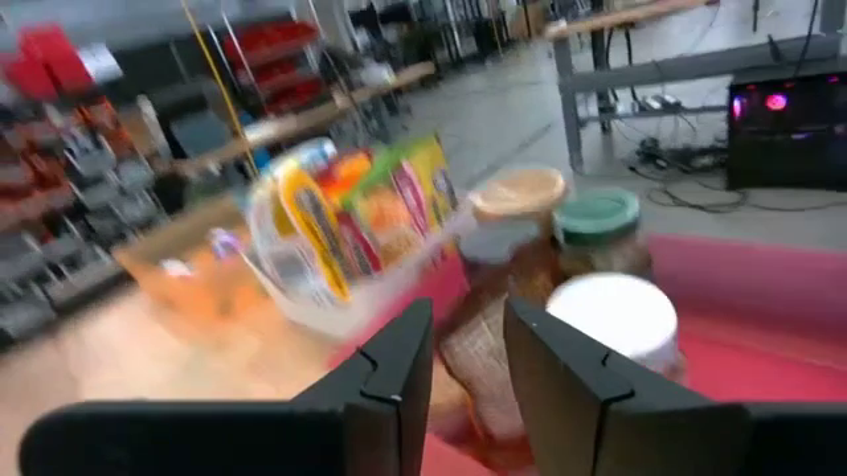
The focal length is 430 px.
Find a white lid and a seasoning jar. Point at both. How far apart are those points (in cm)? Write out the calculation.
White lid: pixel (613, 304), depth ≈ 15.7 cm
Seasoning jar: pixel (596, 218), depth ≈ 22.3 cm
Gap across the image ≈ 4.0 cm
Depth gap = 22.3 - 15.7 = 6.6 cm
Total distance = √(gap across the image² + depth gap²) = √(4.0² + 6.6²) = 7.7 cm
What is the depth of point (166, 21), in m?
4.253
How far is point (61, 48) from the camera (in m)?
1.805
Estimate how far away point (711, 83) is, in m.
2.156
